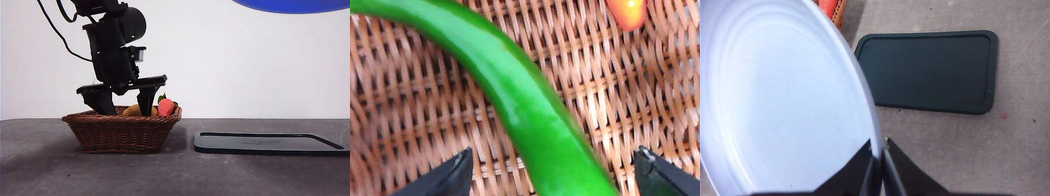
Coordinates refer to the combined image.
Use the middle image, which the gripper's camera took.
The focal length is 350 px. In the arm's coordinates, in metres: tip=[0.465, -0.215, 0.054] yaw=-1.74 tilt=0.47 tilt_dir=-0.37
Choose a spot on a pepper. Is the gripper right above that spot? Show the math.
Pepper: at (533, 122)
Where the gripper would land: (555, 159)
Offset right in the image: about -0.007 m
Offset up in the image: about 0.014 m
Image right, in the arm's axes = (cos(yaw), sin(yaw)) = (cos(-1.74), sin(-1.74)) = (-0.168, -0.986)
Image up, in the arm's axes = (-sin(yaw), cos(yaw)) = (0.986, -0.168)
Move = offset right * image right + offset up * image up = -0.007 * (-0.168, -0.986) + 0.014 * (0.986, -0.168) = (0.015, 0.005) m
Target = tip + move = (0.465, -0.215) + (0.015, 0.005) = (0.480, -0.210) m
Distance to move = sqrt(0.015^2 + 0.005^2) = 0.016 m
Lined up (within 0.02 m)? 0.016 < 0.02, so yes
